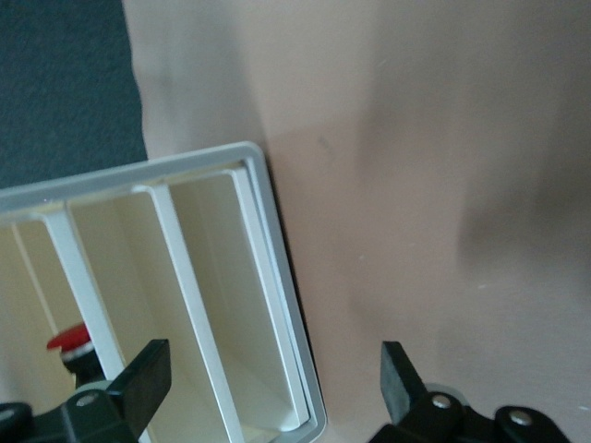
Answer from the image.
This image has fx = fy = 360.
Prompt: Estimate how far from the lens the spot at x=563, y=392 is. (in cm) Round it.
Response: The spot at x=563, y=392 sits about 15 cm away.

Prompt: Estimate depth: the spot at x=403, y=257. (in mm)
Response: The depth is 206 mm.

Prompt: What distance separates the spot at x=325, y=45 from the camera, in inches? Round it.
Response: 8 in, roughly.

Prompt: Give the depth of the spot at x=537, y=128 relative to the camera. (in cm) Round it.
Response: That's 13 cm.

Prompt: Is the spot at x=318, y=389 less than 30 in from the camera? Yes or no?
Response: yes

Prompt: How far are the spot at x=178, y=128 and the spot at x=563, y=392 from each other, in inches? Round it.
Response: 18 in

